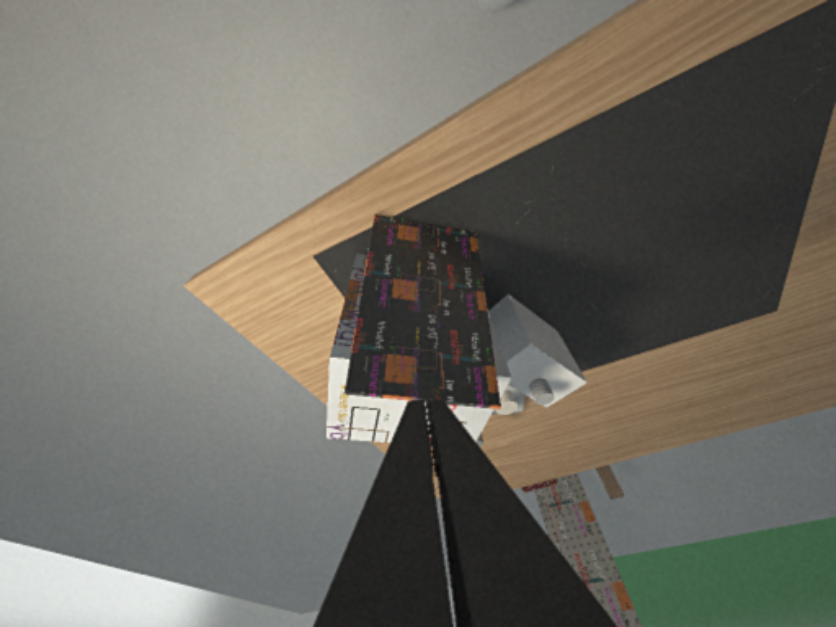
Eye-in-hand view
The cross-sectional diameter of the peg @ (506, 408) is 1.2 inches.
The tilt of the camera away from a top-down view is 38 deg.
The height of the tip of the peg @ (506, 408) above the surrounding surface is 0.7 inches.
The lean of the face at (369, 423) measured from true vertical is 90 deg.
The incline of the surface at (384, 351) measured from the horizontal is 75 deg.
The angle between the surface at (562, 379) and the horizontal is 1 deg.
